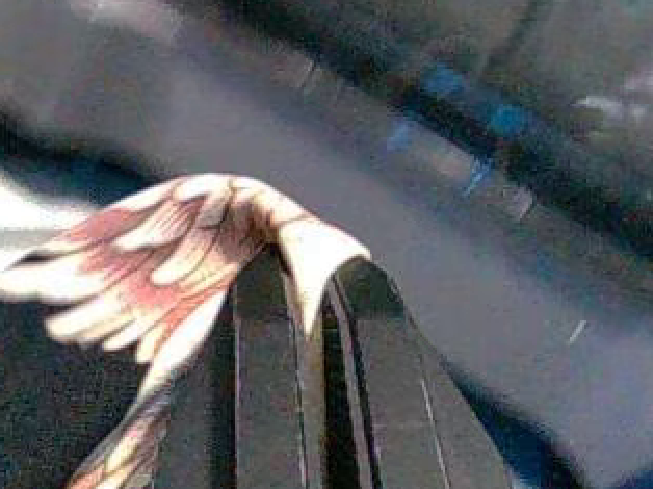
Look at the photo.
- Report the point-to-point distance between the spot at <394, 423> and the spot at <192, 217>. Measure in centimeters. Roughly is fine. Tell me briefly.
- Looks like 6 cm.
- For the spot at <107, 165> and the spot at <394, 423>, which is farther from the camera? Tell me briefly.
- I'd go with the spot at <107, 165>.
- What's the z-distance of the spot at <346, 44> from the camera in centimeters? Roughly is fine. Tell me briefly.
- The depth is 35 cm.
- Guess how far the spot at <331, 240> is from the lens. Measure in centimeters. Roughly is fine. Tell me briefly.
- Its depth is about 10 cm.
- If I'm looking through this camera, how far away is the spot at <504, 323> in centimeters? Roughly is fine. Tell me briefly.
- That's 37 cm.
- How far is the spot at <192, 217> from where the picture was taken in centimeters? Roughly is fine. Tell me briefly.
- Its depth is about 12 cm.
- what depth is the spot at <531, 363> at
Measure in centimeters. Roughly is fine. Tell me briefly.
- Roughly 37 cm from the viewpoint.
